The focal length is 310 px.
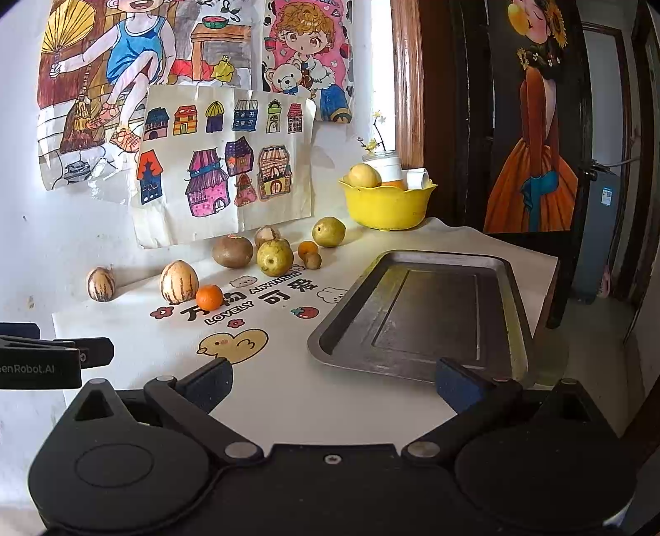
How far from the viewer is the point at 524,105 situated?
31.51 inches

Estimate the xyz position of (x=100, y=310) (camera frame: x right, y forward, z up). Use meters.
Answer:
(-0.315, 0.339, -0.052)

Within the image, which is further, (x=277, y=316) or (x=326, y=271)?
(x=326, y=271)

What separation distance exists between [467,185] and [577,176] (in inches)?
26.53

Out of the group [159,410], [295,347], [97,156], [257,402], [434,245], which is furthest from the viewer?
[434,245]

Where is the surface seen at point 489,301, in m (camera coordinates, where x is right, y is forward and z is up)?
(0.193, 0.341, -0.038)

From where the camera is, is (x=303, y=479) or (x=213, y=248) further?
(x=213, y=248)

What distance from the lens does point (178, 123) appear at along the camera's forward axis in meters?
0.402

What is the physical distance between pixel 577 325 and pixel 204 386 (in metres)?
1.872

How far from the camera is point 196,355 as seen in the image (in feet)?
0.886

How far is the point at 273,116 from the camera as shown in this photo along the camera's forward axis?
52.7 cm

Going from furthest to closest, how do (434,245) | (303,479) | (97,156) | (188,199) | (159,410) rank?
1. (434,245)
2. (188,199)
3. (97,156)
4. (159,410)
5. (303,479)

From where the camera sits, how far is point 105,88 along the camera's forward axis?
0.301 metres

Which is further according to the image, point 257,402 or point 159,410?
point 257,402

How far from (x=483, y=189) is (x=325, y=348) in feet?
2.731

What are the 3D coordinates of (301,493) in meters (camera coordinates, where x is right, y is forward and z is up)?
(-0.005, 0.042, -0.038)

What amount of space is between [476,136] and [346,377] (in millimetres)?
851

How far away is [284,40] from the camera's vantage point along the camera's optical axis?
1.607 feet

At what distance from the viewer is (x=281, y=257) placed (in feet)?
1.344

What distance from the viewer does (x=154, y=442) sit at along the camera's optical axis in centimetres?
5.0

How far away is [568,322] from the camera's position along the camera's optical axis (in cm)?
133.3

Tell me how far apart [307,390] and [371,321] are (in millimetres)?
120

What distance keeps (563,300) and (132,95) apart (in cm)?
177.1
